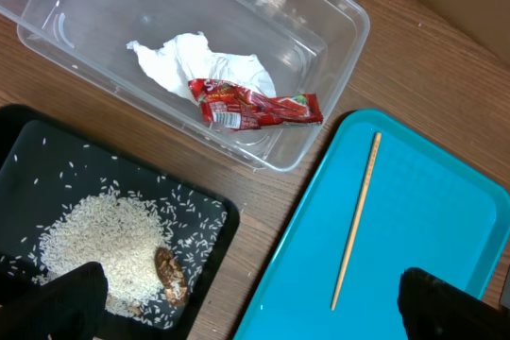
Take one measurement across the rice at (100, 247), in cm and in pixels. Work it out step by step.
Physical size ≈ 12.0 cm
Opposite edges: (47, 232), (153, 263)
Apparent size = √((153 - 47)² + (263 - 232)²) = 110 px
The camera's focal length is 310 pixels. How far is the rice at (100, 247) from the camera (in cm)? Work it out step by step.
Depth = focal length × physical size / apparent size = 310 × 12.0 / 110 = 33.8 cm
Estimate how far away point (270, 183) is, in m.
0.388
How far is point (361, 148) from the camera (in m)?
0.408
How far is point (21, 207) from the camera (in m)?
0.331
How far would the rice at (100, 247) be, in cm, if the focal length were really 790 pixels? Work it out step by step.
Depth = focal length × physical size / apparent size = 790 × 12.0 / 110 = 86.2 cm
